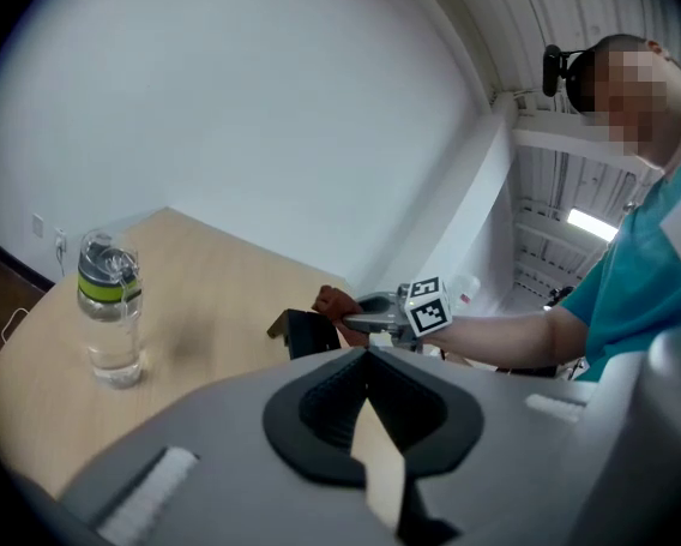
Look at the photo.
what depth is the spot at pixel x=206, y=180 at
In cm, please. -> 59.1 centimetres
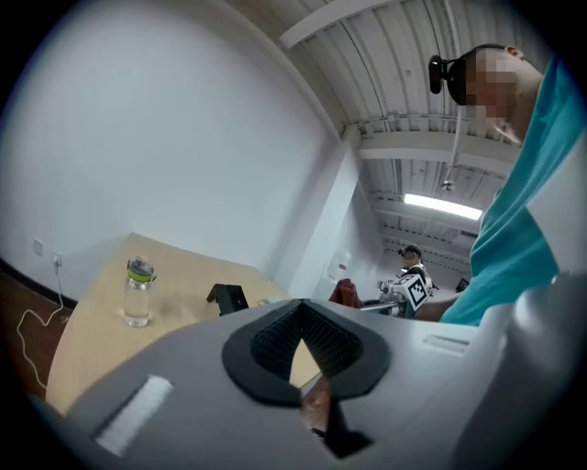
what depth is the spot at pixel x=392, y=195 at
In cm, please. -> 266.4 centimetres
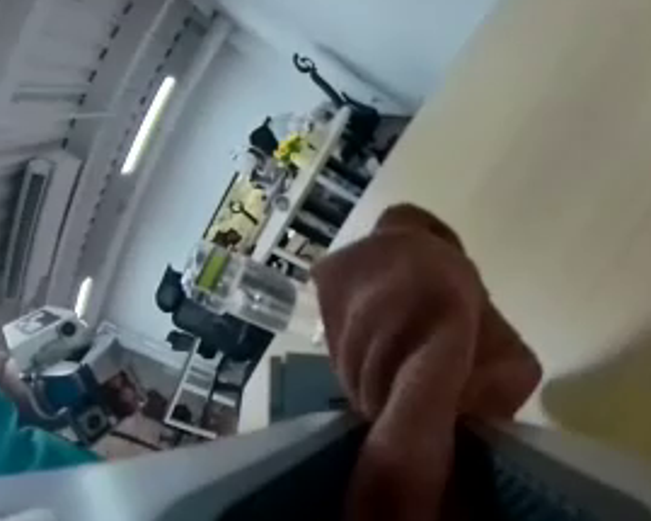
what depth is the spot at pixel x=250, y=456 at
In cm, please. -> 7.3 centimetres
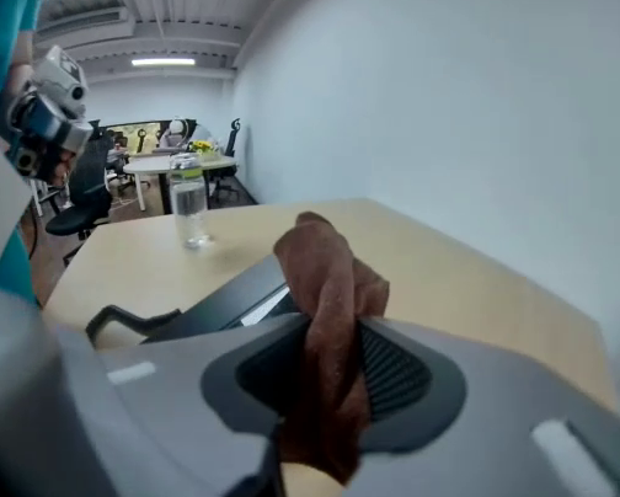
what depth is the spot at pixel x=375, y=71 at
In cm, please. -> 57.6 centimetres
